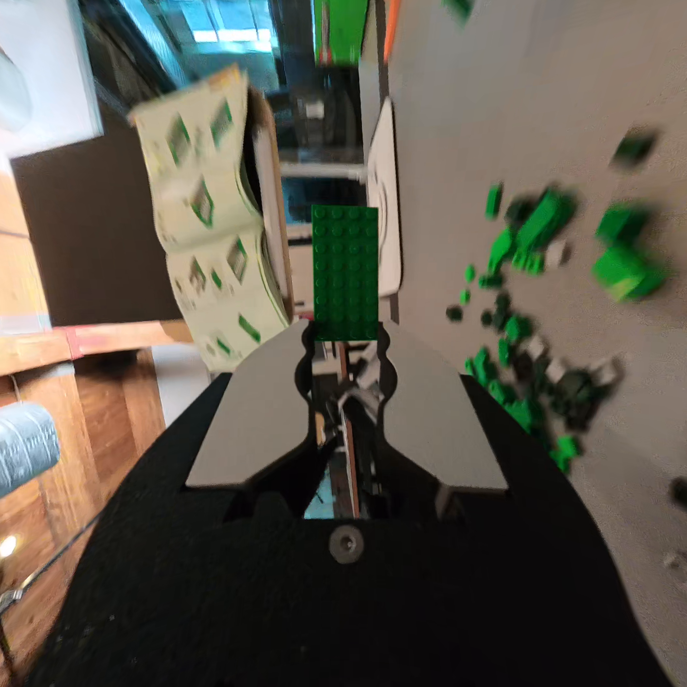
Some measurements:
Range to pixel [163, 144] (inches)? It's 15.9 in away.
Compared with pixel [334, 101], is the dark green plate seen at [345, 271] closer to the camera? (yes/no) Yes
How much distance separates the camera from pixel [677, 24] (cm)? Approximately 8.1 cm.
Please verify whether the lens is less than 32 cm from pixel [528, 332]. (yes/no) Yes
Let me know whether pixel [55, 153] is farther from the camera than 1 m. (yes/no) No
